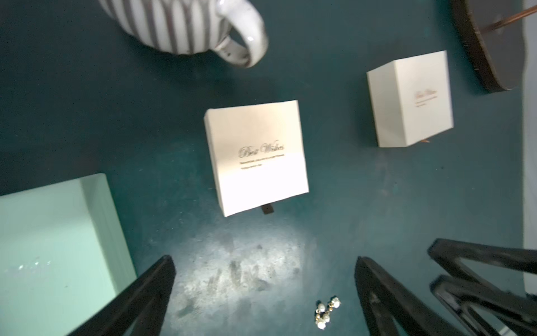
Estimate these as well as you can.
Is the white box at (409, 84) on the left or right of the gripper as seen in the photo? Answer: right
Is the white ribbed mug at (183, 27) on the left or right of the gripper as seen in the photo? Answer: left
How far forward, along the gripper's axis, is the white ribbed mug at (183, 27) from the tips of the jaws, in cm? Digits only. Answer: 7.3
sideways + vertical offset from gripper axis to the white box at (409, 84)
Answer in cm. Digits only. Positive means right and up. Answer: [15.8, 6.7]
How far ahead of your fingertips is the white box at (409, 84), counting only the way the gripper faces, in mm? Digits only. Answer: 161
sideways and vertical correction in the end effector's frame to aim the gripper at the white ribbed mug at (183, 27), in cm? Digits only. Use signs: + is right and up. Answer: [-5.0, 10.6]
